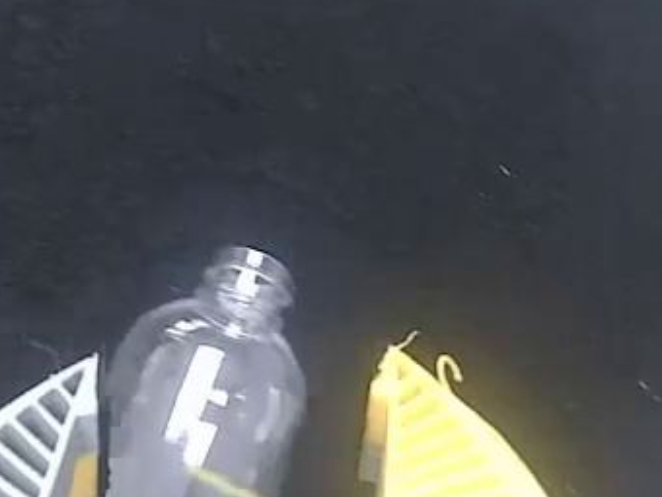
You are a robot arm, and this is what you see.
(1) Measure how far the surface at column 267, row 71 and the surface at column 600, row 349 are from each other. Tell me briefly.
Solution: It's about 12.8 cm.
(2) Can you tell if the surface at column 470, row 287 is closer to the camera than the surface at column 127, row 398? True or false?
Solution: false
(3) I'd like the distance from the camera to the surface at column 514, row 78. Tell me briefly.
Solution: Roughly 30.9 cm.
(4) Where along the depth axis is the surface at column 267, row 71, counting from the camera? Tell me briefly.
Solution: Maybe 26.4 cm.
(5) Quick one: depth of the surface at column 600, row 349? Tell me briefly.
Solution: That's 27.5 cm.
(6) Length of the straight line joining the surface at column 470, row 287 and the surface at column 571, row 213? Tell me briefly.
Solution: Best guess: 5.2 cm.
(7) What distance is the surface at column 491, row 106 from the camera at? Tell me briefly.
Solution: Looks like 29.9 cm.
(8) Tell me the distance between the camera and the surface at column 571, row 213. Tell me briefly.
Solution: Maybe 29.4 cm.
